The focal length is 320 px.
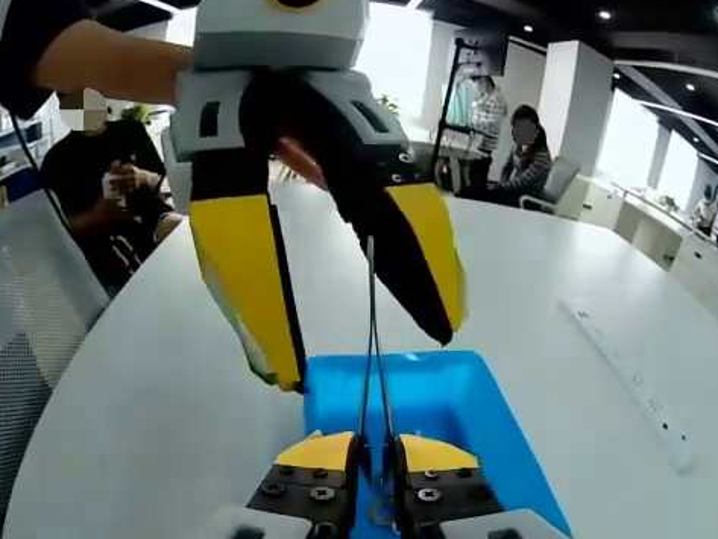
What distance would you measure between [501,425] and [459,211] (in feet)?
1.844

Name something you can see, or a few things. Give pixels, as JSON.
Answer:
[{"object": "tweezers", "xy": [372, 351]}]

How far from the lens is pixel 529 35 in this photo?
9.647 ft

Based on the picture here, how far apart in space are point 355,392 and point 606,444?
22.6cm

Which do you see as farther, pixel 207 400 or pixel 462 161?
pixel 462 161

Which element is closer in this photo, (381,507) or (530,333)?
(381,507)

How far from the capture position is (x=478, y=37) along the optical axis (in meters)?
1.389

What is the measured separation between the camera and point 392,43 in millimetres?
3246

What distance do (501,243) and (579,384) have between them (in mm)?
333

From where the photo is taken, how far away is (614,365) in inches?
10.79

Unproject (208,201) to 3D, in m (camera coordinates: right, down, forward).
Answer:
(-0.040, -0.019, 0.078)

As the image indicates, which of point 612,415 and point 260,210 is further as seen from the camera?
point 612,415

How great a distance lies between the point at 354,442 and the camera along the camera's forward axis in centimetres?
10.0

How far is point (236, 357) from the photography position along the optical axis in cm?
25.0

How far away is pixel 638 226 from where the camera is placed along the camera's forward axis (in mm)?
2066

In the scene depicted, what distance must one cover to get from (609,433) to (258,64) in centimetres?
36.2

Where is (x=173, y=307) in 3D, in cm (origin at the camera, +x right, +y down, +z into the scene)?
(-19.6, 3.7, 29.6)

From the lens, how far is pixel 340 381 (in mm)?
196
